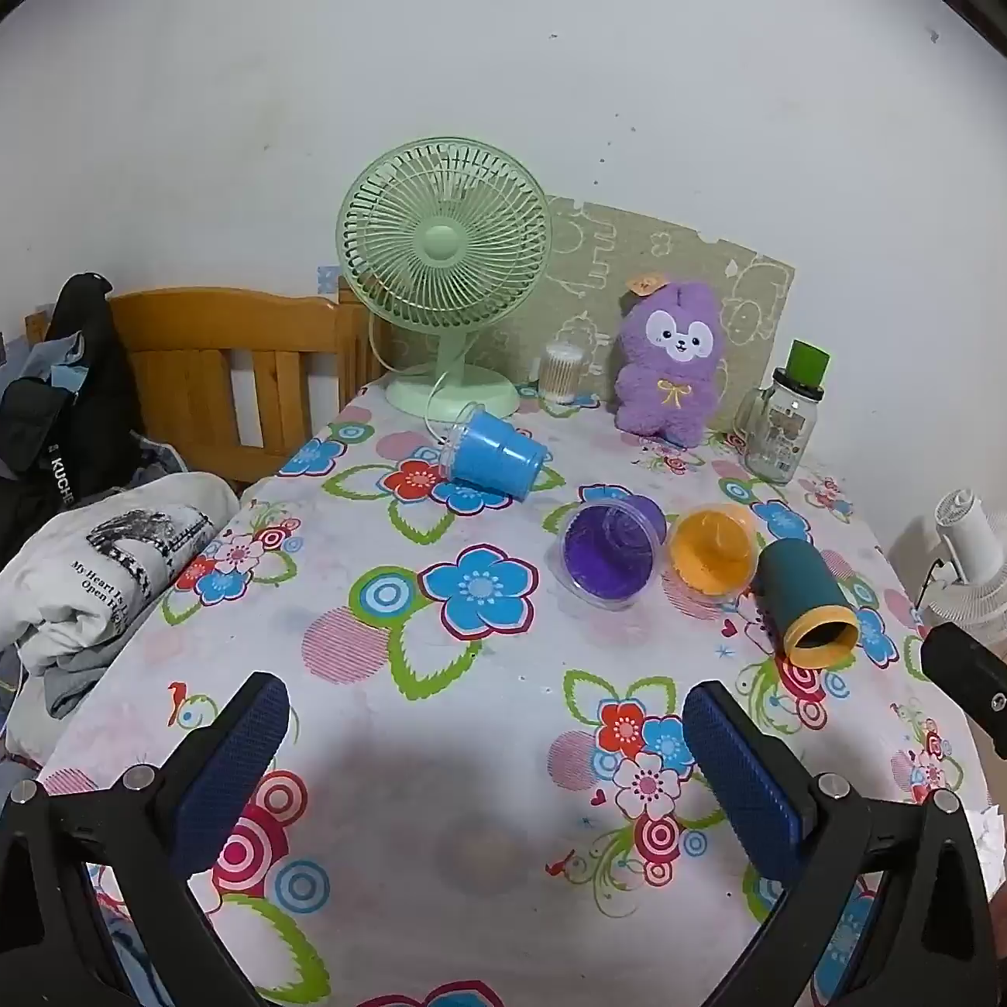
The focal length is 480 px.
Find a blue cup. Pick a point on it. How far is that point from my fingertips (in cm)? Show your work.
Where the fingertips would meet: at (481, 664), depth ≈ 13.1 cm
Blue cup: at (498, 462), depth ≈ 41.0 cm
Forward = object depth − fingertip depth = 41.0 − 13.1 = 27.9 cm
Right of the fingertips ≈ 1.4 cm
Down from the fingertips ≈ -10.2 cm
Distance = √(forward² + right² + down²) = √(27.9² + 1.4² + (-10.2)²) = 29.7 cm
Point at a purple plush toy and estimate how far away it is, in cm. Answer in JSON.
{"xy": [668, 357], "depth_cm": 53.3}
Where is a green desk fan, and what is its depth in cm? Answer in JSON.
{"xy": [448, 264], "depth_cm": 40.4}
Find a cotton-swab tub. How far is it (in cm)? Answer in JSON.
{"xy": [561, 372], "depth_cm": 62.1}
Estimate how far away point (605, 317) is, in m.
0.606
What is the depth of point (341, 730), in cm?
24.3
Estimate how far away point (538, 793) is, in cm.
22.6
